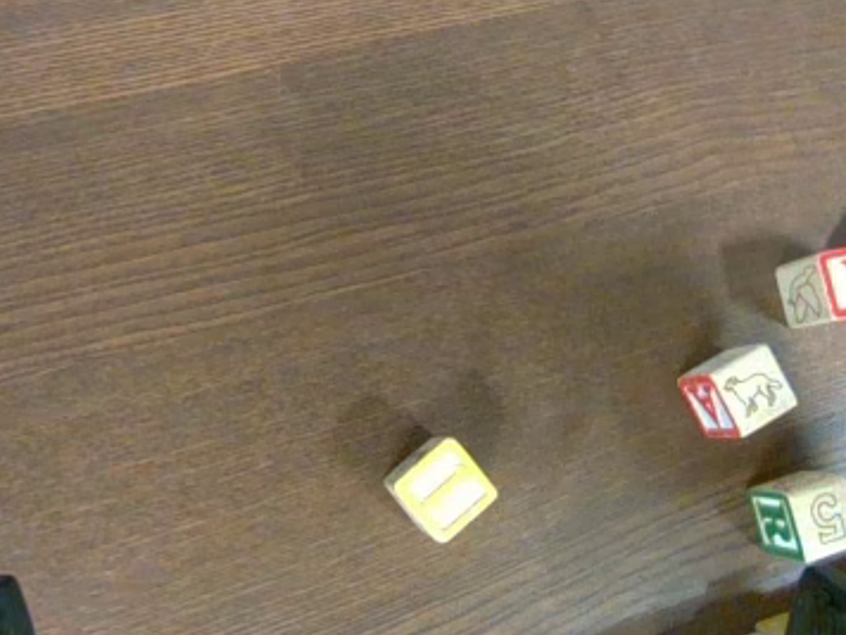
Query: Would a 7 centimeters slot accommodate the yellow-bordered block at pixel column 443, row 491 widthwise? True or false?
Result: True.
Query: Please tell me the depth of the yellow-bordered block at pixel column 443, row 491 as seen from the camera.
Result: Around 12 inches.
